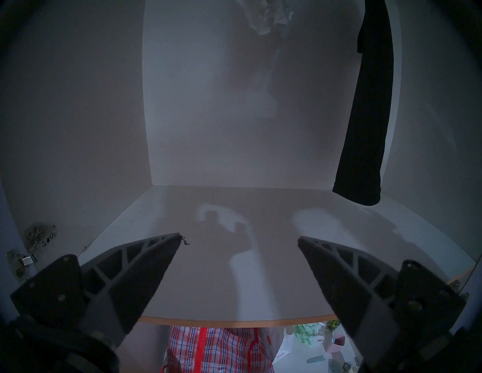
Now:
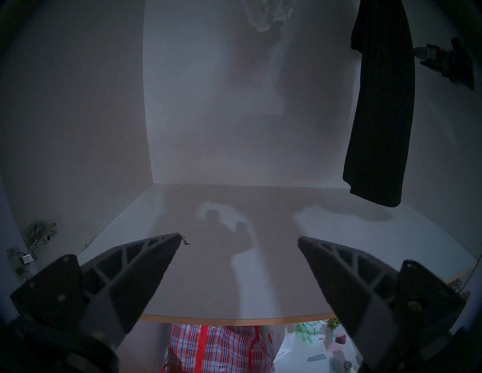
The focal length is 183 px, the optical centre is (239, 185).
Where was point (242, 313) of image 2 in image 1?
[241, 315]
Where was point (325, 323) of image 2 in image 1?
[324, 324]
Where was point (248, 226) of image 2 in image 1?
[247, 227]
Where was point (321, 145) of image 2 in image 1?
[320, 147]
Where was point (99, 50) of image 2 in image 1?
[99, 52]
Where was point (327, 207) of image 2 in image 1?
[325, 209]
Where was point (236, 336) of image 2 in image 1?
[235, 338]
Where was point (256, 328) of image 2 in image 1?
[255, 330]
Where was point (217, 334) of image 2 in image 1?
[216, 336]
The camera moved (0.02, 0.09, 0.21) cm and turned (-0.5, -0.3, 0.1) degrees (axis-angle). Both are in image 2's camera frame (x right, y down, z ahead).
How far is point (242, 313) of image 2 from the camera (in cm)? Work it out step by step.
Same point in image 1: (241, 315)
Lens distortion: too large to triangulate
Depth by eye ≈ 24.6 cm
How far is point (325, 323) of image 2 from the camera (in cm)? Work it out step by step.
Same point in image 1: (324, 324)
Lens distortion: too large to triangulate
Depth by eye ≈ 85.7 cm
